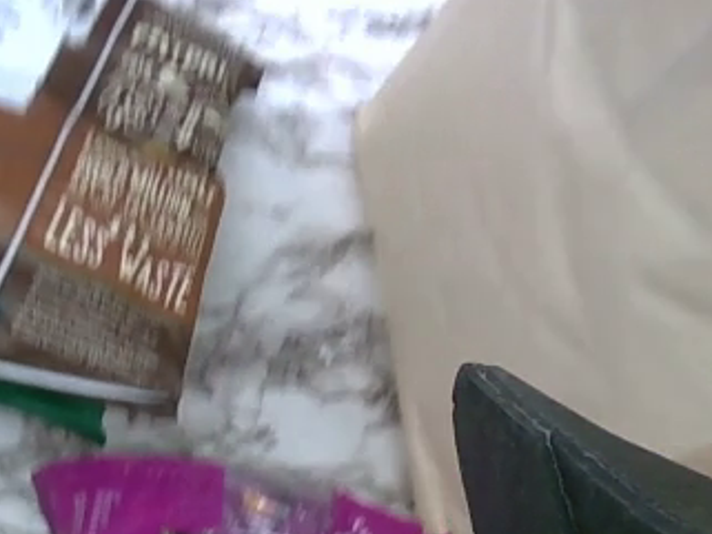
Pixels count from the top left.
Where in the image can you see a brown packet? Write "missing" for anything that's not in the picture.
[29, 189]

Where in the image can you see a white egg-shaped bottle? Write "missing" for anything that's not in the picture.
missing

